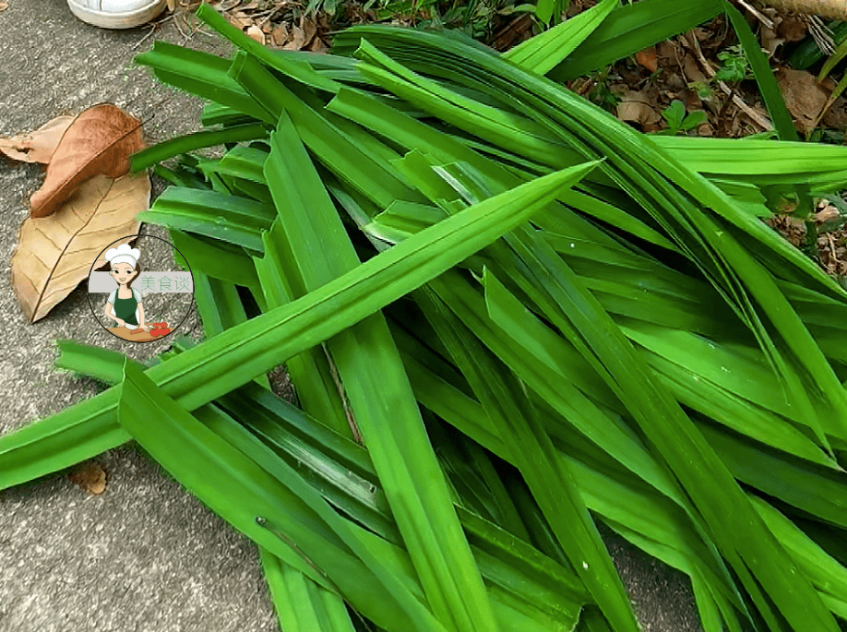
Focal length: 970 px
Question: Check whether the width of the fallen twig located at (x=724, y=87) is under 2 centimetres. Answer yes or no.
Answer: Yes.

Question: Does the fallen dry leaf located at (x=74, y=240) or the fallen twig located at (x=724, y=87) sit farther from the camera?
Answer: The fallen twig.

